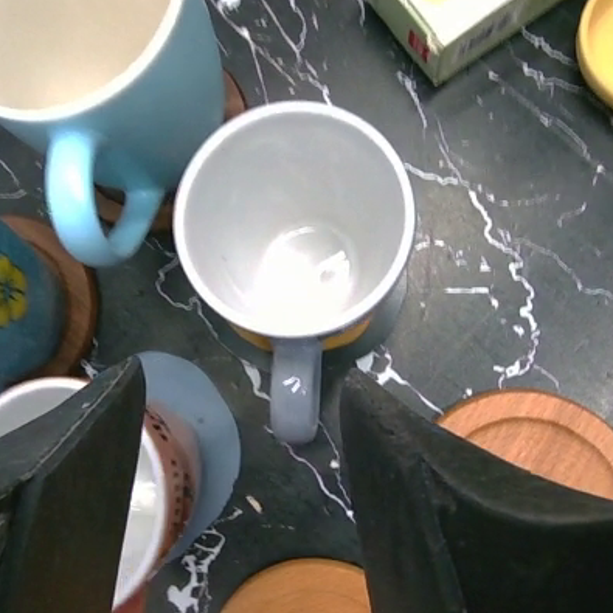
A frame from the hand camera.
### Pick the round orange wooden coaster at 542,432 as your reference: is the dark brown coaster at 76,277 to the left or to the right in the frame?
left

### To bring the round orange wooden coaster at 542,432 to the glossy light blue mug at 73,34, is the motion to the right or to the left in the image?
left

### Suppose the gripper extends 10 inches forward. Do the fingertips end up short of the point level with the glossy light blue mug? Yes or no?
No.

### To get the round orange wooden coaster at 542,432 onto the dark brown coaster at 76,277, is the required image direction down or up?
up

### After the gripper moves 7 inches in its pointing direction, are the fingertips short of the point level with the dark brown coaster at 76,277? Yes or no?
No.

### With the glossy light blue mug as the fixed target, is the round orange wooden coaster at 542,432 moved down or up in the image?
up

